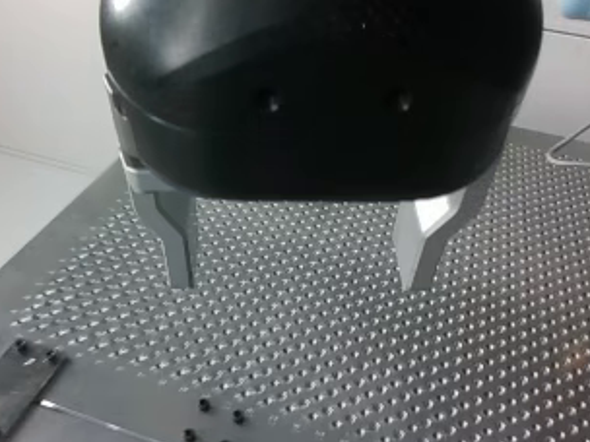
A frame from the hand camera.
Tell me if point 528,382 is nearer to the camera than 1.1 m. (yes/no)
yes
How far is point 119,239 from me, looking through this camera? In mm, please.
638 mm
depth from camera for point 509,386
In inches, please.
21.2 in
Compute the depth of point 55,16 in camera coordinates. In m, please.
1.658 m
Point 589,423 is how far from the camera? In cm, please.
51.7 cm
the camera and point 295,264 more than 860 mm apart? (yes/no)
no
